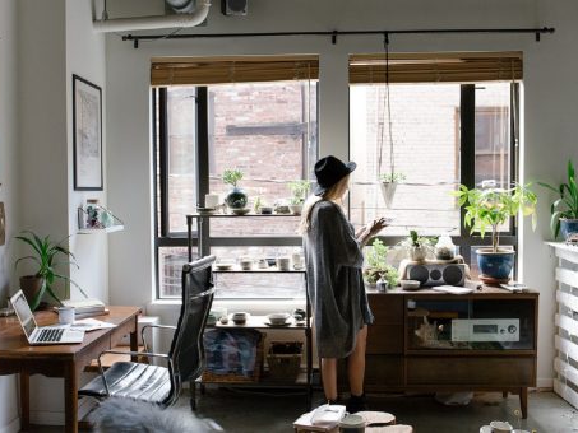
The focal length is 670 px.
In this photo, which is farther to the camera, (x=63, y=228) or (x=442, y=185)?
(x=442, y=185)

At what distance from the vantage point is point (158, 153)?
474cm

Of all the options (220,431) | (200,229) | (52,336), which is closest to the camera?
(52,336)

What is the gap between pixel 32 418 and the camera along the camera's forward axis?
387 centimetres

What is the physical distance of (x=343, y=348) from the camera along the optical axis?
3761 mm

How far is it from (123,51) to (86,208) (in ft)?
3.82

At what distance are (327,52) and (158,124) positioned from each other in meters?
1.28

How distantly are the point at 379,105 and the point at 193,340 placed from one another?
219 centimetres

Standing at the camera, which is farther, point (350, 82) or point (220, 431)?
point (350, 82)

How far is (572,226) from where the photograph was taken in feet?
13.9

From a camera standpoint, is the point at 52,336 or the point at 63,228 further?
the point at 63,228

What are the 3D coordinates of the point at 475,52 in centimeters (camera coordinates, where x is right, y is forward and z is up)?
(125, 450, 110)

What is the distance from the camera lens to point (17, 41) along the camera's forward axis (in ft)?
12.5

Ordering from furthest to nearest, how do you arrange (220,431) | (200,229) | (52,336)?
1. (200,229)
2. (220,431)
3. (52,336)

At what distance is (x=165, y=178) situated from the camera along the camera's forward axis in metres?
4.75

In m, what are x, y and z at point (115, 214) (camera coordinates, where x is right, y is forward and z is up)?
(-1.20, 4.57, 0.01)

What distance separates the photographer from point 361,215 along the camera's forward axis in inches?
182

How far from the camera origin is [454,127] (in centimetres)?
467

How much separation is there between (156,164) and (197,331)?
5.56 ft

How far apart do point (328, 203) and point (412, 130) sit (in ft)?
4.10

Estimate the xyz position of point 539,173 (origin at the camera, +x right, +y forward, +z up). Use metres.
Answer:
(1.66, 4.49, 0.28)

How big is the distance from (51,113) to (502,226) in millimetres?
3064

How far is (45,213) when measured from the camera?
3.85 metres
